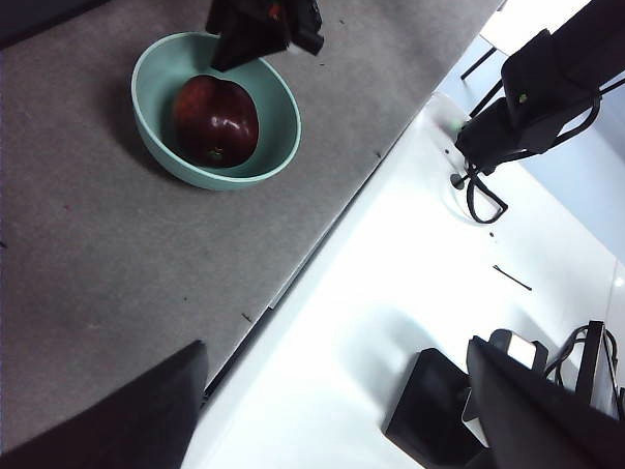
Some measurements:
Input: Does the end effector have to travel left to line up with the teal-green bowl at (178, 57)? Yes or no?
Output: Yes
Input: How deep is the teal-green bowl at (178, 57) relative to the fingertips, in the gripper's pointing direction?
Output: 28.0cm
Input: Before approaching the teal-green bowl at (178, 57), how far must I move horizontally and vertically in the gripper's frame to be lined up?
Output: 12.3cm to the left, 7.4cm up
